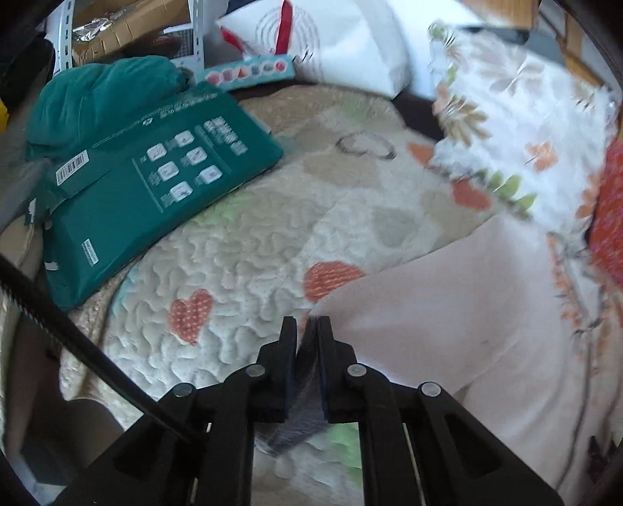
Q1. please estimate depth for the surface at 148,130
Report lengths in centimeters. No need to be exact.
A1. 22

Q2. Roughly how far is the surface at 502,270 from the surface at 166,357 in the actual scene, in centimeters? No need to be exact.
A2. 36

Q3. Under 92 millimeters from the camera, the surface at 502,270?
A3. No

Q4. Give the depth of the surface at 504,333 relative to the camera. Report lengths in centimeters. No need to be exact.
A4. 17

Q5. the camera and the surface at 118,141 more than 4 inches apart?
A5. Yes

